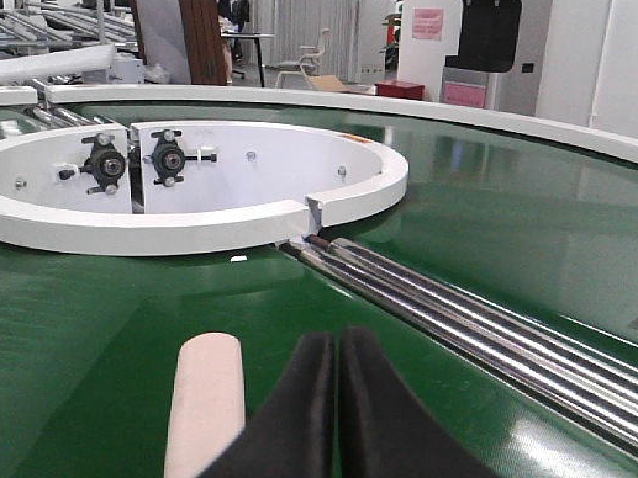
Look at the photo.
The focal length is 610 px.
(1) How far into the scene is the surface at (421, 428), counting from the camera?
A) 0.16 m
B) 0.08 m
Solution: B) 0.08 m
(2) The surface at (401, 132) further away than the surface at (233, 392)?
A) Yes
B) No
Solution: A) Yes
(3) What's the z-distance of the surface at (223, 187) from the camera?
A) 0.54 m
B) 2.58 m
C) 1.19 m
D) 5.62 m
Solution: C) 1.19 m
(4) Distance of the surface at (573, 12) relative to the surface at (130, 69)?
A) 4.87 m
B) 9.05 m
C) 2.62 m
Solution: C) 2.62 m
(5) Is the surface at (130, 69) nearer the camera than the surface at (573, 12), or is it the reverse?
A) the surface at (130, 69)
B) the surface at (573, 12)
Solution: A) the surface at (130, 69)
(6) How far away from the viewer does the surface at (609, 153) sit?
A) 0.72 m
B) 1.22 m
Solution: B) 1.22 m
